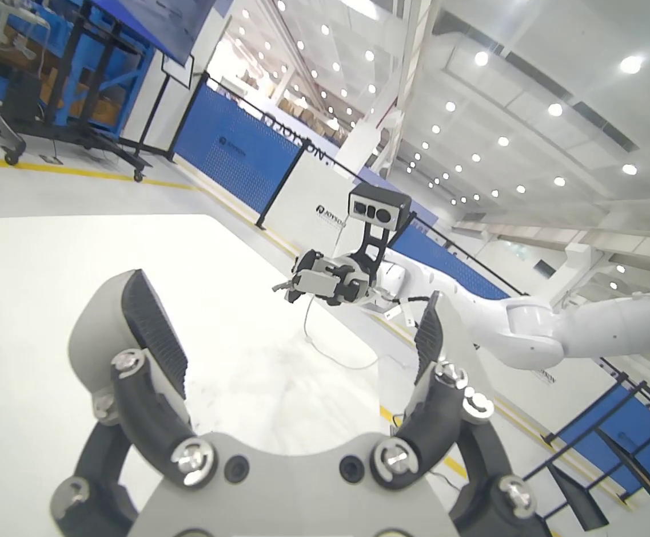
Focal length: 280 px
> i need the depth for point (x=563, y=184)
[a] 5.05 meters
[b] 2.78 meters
[a] 5.05 meters
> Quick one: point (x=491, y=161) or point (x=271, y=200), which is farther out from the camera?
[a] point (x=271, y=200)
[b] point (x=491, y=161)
[b] point (x=491, y=161)
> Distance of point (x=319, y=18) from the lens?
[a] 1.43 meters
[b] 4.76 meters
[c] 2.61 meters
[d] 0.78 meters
[b] 4.76 meters
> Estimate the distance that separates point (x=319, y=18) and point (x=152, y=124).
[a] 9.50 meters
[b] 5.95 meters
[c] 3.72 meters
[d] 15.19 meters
[c] 3.72 meters
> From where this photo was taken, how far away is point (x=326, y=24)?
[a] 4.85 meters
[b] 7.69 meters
[a] 4.85 meters
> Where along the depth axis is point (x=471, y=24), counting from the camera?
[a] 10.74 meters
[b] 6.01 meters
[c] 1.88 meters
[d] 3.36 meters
[d] 3.36 meters
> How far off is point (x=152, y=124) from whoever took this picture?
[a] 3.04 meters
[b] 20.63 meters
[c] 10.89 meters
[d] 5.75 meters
[a] 3.04 meters
